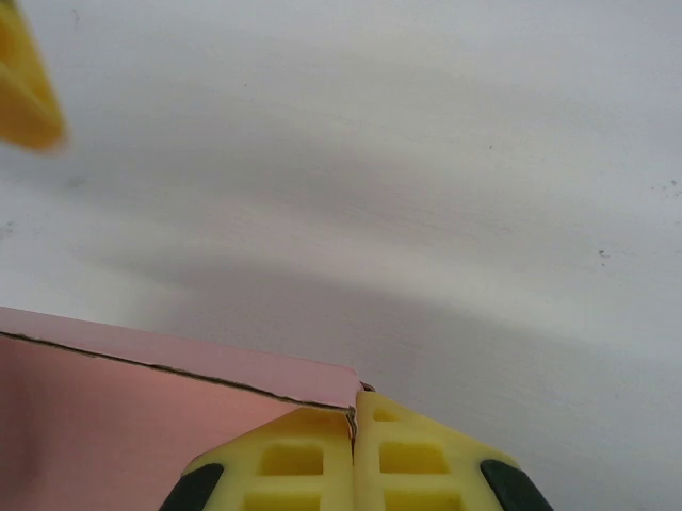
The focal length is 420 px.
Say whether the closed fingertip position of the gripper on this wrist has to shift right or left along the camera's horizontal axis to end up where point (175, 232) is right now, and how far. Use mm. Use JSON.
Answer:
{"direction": "left", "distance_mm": 105}

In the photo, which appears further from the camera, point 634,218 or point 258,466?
point 634,218

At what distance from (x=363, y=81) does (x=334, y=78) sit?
0.024 meters

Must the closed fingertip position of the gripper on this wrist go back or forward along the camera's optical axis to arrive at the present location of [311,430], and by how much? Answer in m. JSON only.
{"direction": "back", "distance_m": 0.018}

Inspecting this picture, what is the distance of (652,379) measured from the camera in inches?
7.63

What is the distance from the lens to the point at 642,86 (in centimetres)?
29.0

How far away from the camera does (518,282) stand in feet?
0.734

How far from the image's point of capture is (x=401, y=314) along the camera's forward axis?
0.720ft

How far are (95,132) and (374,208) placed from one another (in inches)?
8.71

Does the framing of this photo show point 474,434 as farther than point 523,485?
Yes

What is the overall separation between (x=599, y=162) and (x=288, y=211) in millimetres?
198

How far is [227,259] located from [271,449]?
0.185 metres

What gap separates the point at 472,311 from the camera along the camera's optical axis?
218mm

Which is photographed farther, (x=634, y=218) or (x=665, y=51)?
(x=665, y=51)

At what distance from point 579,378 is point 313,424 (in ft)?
0.556

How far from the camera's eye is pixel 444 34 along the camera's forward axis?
0.337 metres

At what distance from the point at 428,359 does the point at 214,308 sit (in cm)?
11.8

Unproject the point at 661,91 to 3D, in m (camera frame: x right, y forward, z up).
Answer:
(0.221, 0.286, 0.114)

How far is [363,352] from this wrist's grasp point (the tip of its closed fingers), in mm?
118

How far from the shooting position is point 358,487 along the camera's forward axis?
0.060m

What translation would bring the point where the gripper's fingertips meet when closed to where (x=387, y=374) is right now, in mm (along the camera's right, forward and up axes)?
(21, 111, -23)

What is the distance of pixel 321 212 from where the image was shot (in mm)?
257

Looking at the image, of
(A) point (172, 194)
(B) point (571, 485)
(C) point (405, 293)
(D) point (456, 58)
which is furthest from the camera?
(D) point (456, 58)

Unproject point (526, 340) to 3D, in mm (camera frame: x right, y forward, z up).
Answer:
(92, 208, -43)

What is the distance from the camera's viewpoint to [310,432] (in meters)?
0.074

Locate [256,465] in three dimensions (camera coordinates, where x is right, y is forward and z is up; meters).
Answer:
(-0.014, 0.067, -0.034)

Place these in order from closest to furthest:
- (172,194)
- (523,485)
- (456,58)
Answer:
(523,485), (172,194), (456,58)
